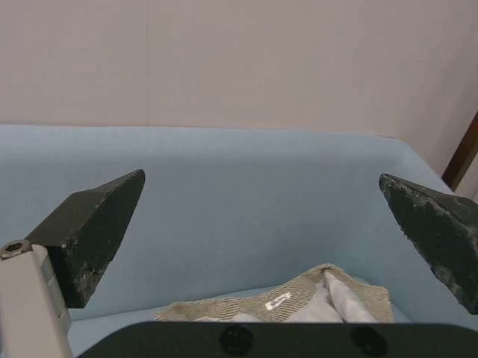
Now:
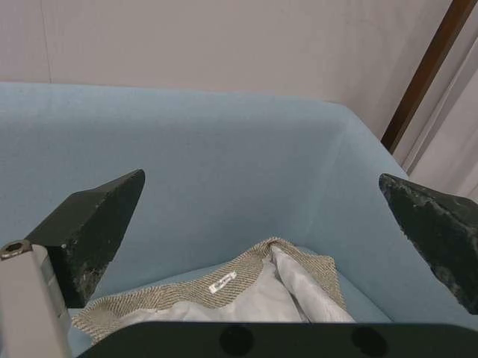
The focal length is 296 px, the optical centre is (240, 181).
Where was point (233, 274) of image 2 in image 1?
[288, 295]
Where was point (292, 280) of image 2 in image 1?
[344, 306]
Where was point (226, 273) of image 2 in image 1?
[281, 293]
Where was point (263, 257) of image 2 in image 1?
[316, 282]
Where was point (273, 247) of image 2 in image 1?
[327, 273]
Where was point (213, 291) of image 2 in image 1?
[269, 308]
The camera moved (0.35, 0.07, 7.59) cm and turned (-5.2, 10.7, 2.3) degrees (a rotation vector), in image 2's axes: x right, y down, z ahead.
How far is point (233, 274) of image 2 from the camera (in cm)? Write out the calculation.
Same point in image 1: (288, 295)
Lens distortion: small
Corrected for the turn = (288, 295) rotated by (5.2, -10.7, -2.3) degrees = (236, 263)
Parallax in y = 263 − 274 = -11 px
Pixels from centre = 263 − 181 = 82 px
Depth = (focal length × move down − pixels from centre × move ahead) ÷ parallax = (296 × 0.07 − 82 × 7.59) ÷ (-11) = (20.72 − 622.38) ÷ (-11) = -601.66 ÷ (-11) = 54.7 cm
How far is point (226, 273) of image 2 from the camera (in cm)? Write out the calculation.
Same point in image 1: (281, 293)
Lens distortion: small
Corrected for the turn = (281, 293) rotated by (5.2, -10.7, -2.3) degrees = (229, 262)
Parallax in y = 262 − 273 = -11 px
Pixels from centre = 262 − 181 = 81 px
Depth = (focal length × move down − pixels from centre × move ahead) ÷ parallax = (296 × 0.07 − 81 × 7.59) ÷ (-11) = (20.72 − 614.79) ÷ (-11) = -594.07 ÷ (-11) = 54.0 cm
